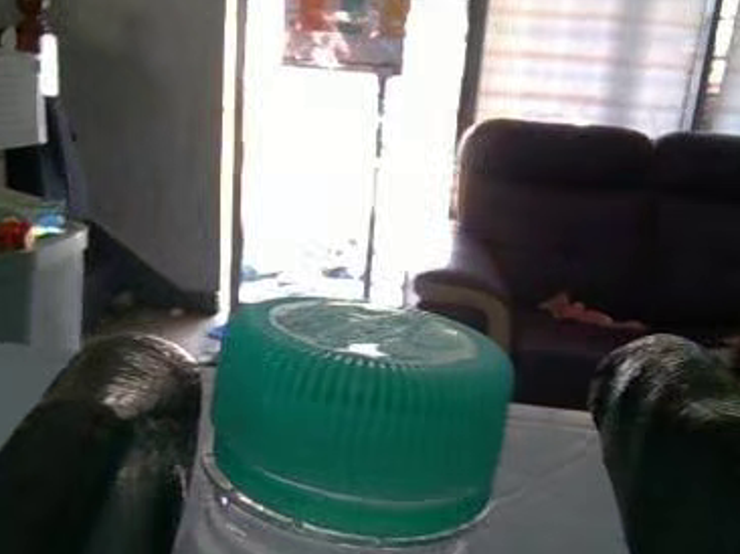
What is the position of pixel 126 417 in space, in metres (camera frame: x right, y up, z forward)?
(-0.022, -0.013, 0.071)

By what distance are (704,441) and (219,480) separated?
4.9cm

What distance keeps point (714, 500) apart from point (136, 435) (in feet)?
0.17

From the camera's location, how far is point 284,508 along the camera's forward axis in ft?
0.28

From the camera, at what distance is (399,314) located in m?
0.10

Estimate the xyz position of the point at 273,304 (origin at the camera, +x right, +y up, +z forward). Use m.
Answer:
(-0.011, -0.003, 0.096)

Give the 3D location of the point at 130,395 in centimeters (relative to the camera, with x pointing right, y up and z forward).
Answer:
(-2.2, -1.1, 7.4)

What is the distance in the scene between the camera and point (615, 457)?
9.3 centimetres

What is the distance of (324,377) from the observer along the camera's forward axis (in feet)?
0.27

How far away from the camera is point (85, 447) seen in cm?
6.6

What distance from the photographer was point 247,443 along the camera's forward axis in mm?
85

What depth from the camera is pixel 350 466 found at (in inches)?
3.26

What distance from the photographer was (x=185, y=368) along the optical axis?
8.2cm

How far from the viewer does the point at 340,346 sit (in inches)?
3.36
